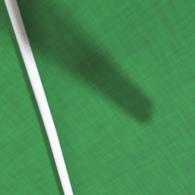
[request] Of the surface at [35, 91] and the surface at [85, 187], which one is farther from the camera? Return JSON.
[reply] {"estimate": "surface at [85, 187]"}
[request] How far away does the surface at [185, 111] sit from the point where this was shot, in centimeters? Roughly is fine. Return JSON.
[reply] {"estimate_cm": 12}
[request] In three-dimensional space, how far apart are the surface at [123, 93] and the surface at [35, 91], in centimeters? Roughly is fine. Return JSON.
[reply] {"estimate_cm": 4}
[request] Which one is farther, camera-wise: the surface at [86, 171] or the surface at [142, 4]? Return JSON.
[reply] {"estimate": "surface at [86, 171]"}
[request] Camera distance of the surface at [123, 93], in centimeters? Roughly is fine. Return JSON.
[reply] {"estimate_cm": 12}
[request] From this vantage point, how far off is the surface at [139, 84], in centimeters? Roughly is fine. Return JSON.
[reply] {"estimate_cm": 12}
